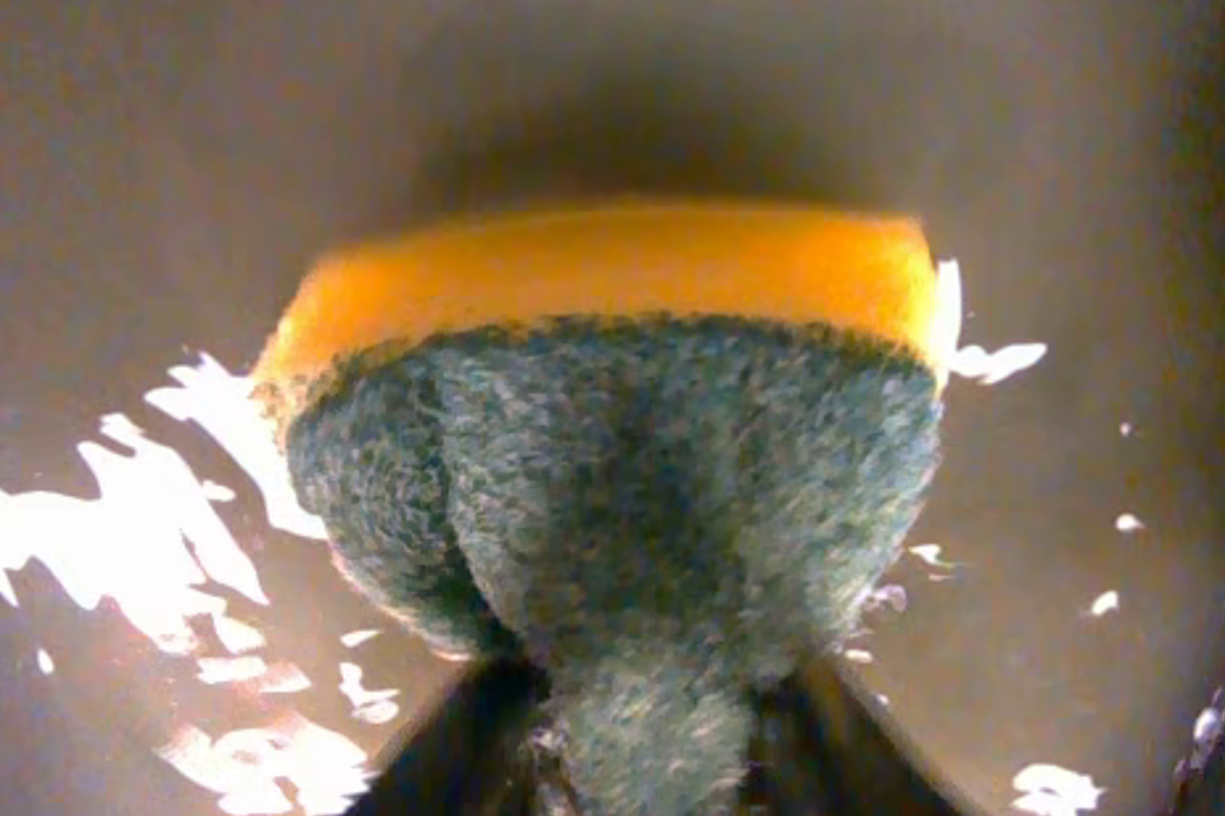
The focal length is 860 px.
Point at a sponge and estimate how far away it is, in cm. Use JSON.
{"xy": [605, 400], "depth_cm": 6.4}
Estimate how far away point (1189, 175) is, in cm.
7.6
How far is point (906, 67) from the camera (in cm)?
7.4
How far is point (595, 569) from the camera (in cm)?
7.0
